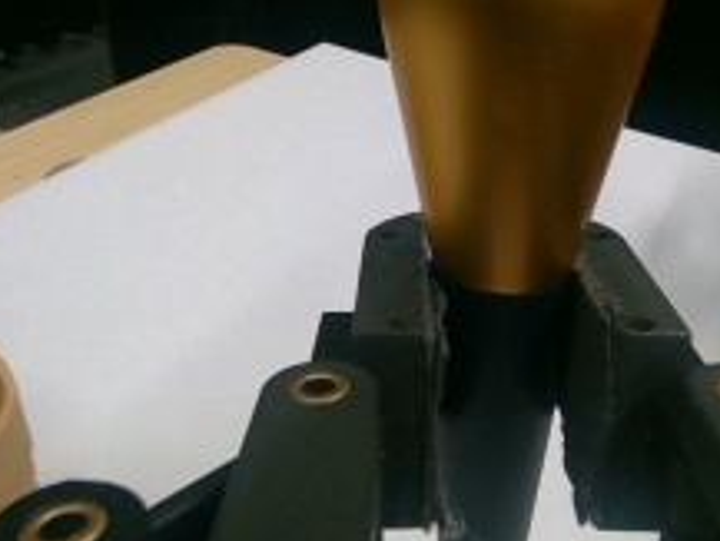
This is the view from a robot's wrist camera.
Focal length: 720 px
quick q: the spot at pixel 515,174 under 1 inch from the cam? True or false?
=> false
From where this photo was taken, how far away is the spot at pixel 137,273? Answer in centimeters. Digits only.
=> 35.3
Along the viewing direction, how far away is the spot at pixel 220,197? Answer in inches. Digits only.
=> 16.1
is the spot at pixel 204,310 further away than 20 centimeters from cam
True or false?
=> true
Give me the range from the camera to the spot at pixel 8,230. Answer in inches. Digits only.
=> 14.8
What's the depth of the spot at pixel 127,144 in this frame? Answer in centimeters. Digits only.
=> 45.2
